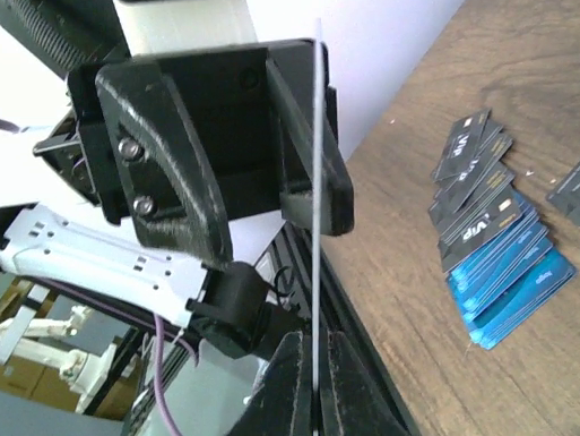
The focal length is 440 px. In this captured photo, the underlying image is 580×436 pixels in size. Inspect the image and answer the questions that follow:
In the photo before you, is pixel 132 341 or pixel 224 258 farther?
pixel 132 341

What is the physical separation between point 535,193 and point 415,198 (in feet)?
0.511

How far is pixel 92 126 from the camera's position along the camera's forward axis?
16.7cm

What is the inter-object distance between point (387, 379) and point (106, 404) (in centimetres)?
121.5

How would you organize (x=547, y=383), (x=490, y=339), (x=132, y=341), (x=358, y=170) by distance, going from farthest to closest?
1. (x=132, y=341)
2. (x=358, y=170)
3. (x=490, y=339)
4. (x=547, y=383)

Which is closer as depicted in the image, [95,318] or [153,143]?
[153,143]

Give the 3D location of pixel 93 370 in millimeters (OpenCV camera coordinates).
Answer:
(-589, 457, 1360)

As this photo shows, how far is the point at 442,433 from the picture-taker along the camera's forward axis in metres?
0.323

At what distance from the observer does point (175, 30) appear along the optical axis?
16.4 centimetres

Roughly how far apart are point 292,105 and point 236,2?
60mm

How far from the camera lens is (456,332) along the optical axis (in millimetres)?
357

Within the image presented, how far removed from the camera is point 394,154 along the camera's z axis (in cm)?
59.7

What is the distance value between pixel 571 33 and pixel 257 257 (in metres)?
0.601

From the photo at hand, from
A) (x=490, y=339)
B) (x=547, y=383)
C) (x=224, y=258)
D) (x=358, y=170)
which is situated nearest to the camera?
(x=224, y=258)

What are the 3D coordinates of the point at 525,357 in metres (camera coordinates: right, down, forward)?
(0.160, 0.094, 0.295)

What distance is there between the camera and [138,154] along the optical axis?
15.2 centimetres

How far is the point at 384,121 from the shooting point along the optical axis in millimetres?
675

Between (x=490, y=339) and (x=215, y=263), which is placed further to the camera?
(x=490, y=339)

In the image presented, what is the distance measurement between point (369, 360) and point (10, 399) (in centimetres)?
331.1

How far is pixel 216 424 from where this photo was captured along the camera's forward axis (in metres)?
0.640

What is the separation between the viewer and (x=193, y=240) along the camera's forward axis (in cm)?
11.8

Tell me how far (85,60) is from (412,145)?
1.424ft

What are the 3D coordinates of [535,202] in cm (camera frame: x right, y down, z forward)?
(20.1, -1.3, 35.1)
